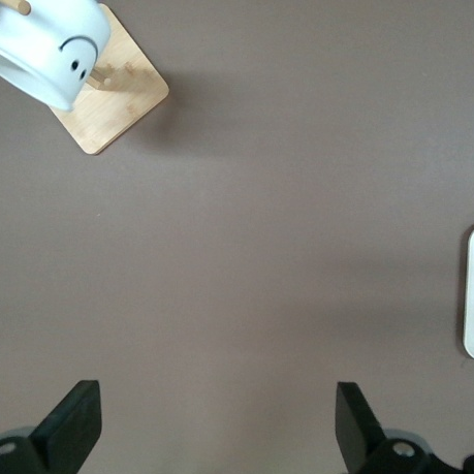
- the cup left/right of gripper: left
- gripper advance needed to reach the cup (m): 0.18
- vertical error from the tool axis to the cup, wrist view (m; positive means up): 0.21
